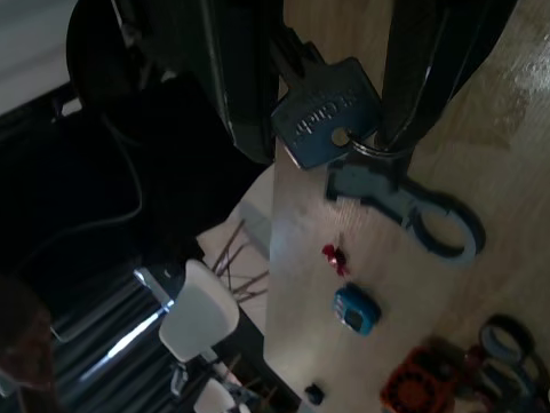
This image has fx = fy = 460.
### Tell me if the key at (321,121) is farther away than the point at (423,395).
nope

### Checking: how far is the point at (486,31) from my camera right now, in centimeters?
around 7.0 centimeters

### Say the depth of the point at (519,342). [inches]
around 14.6 inches

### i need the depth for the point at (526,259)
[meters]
around 0.326 meters

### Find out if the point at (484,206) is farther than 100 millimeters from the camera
yep

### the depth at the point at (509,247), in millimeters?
around 331 millimeters

